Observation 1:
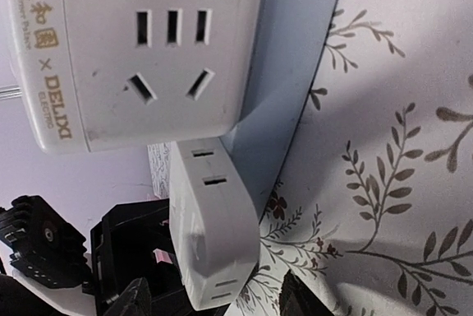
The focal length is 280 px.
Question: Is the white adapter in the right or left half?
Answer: Left

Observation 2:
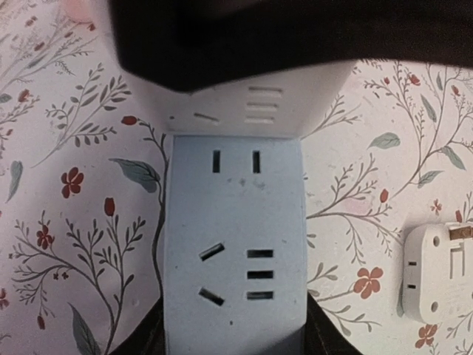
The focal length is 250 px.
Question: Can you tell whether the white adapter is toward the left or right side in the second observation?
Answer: Right

